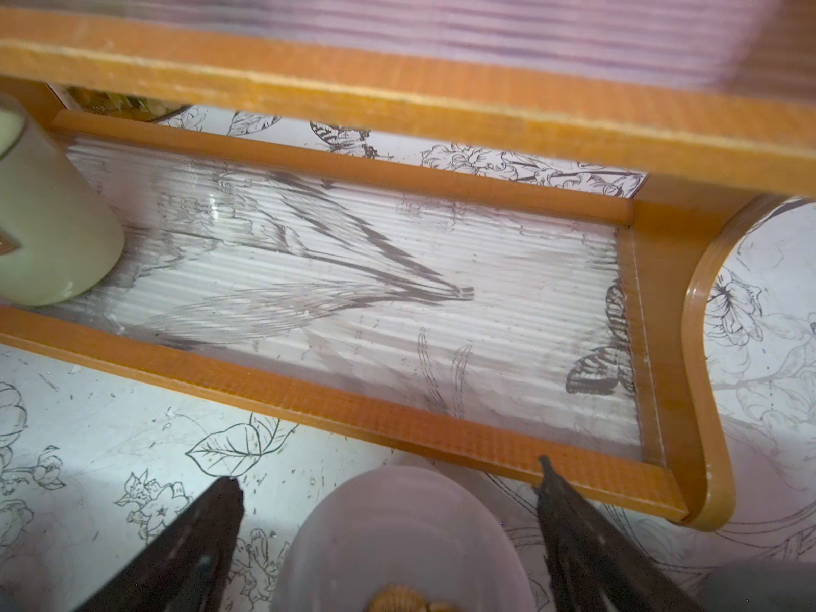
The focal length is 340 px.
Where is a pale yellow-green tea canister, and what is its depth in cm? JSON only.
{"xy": [8, 218], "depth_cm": 17.0}
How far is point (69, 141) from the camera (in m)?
0.316
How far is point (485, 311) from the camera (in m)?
0.230
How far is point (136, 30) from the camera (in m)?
0.088
